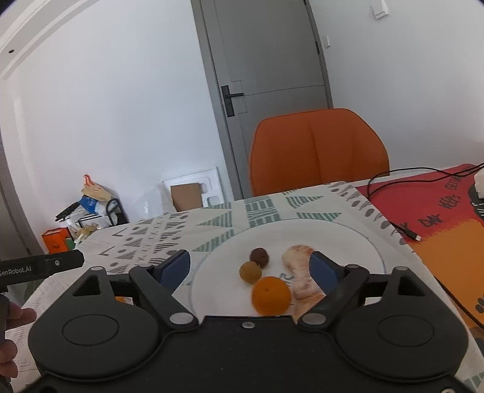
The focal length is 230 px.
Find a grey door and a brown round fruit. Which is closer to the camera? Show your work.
Grey door: at (266, 91), depth ≈ 149.6 cm
Brown round fruit: at (259, 256), depth ≈ 28.1 cm
Compare the depths: 28.1 < 149.6
Closer to the camera: brown round fruit
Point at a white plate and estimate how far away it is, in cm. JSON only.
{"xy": [348, 242], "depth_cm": 25.2}
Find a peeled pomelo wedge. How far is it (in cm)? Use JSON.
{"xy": [298, 269], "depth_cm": 24.8}
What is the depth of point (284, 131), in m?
0.718
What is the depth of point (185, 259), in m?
0.121
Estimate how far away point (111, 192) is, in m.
1.730
